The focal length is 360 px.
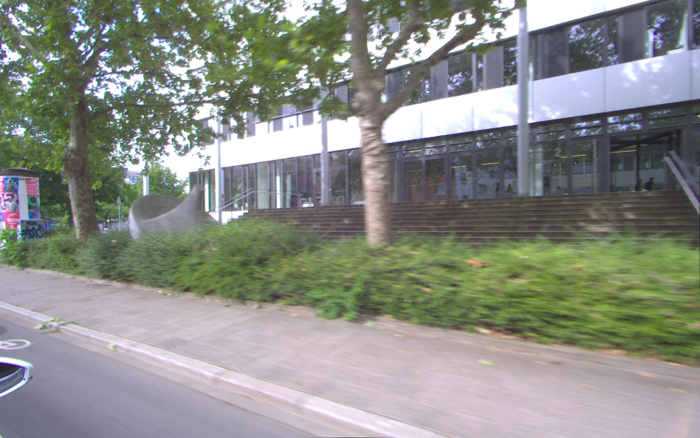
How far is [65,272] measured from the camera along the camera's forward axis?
9879 millimetres

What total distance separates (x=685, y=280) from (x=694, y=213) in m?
6.64

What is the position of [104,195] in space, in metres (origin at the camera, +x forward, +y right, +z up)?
(39.81, -27.40, 3.19)

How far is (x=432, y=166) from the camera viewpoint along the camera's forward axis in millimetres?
26343

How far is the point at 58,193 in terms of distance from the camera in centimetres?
3753

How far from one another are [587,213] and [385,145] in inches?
306

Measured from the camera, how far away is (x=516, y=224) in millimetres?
10468

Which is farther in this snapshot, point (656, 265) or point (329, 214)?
point (329, 214)

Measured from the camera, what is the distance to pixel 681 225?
327 inches

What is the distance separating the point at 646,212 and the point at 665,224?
0.73 m

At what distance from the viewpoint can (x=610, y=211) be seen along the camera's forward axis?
978 cm

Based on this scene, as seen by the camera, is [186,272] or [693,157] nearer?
[186,272]

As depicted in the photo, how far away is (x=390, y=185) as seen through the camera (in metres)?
5.43

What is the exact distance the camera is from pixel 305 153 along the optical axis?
21.8 meters

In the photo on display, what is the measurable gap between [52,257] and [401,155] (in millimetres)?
14784

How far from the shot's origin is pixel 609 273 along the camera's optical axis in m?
3.97

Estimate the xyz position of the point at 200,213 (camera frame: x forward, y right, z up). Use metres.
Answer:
(9.87, -4.14, 0.32)

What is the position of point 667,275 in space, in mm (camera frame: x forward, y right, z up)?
(3977, 3524, -527)

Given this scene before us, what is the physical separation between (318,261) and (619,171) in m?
53.6

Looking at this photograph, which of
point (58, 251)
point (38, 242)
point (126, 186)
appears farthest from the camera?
point (126, 186)

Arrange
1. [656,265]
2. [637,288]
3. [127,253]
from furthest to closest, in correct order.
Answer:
1. [127,253]
2. [656,265]
3. [637,288]

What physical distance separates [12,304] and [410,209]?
1115cm

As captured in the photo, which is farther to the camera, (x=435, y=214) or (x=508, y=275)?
(x=435, y=214)
